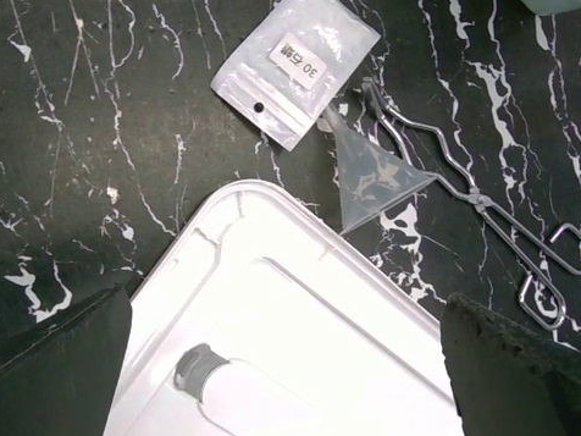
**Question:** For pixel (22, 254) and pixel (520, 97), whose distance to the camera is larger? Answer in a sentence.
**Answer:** Pixel (520, 97) is further.

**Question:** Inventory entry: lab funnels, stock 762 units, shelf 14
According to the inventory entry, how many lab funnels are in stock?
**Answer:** 762 units

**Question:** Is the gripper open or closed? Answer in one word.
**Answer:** Open

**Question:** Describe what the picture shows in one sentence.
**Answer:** A gripper's two dark jaws frame a white tray holding a white object with a grey end, on a black marble-patterned surface with a labelled plastic packet, a translucent funnel and metal tongs nearby.

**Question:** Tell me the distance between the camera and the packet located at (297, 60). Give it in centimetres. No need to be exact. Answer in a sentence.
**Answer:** That's 30 cm.

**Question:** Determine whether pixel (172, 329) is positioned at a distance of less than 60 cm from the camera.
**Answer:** Yes.

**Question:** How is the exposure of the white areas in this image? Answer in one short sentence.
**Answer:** The white areas are very bright and look overexposed.

